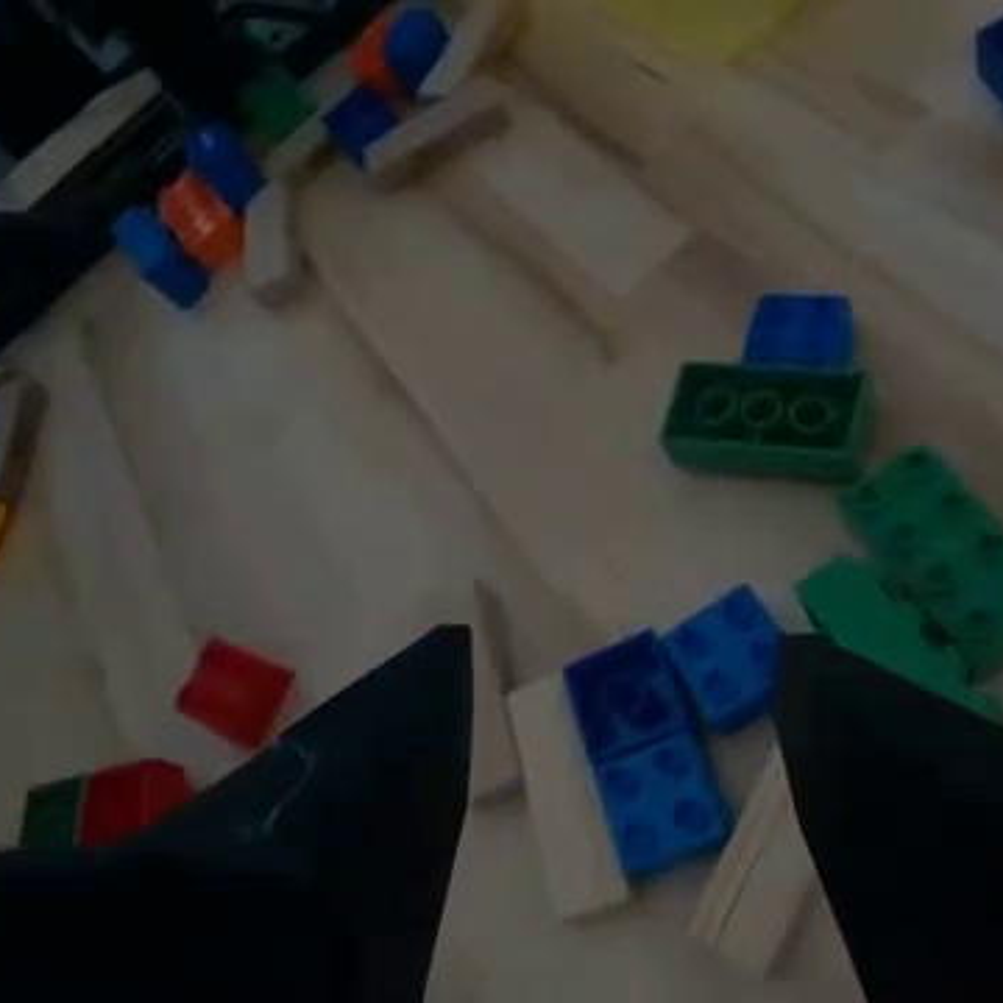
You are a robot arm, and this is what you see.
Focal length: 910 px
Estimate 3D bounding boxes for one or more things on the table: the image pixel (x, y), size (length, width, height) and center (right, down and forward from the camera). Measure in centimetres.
green toy brick: [722, 419]; [6.4, 3.8, 2.5]; [9.0, -2.4, 30.1] cm

